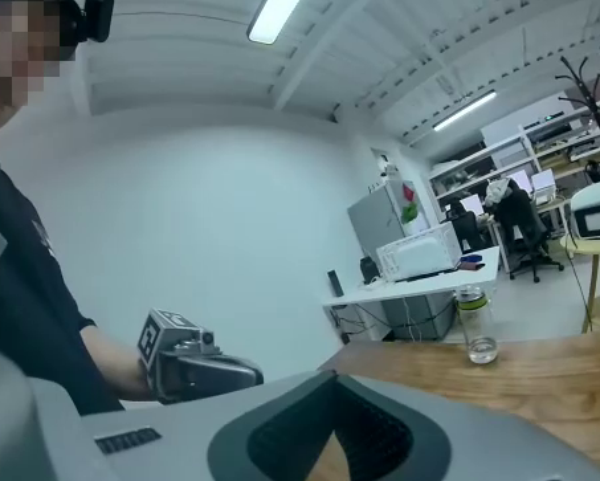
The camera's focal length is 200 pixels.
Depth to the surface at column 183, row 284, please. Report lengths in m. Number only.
1.19
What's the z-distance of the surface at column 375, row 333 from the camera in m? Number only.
1.51
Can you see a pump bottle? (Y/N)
N
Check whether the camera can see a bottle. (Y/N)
Y
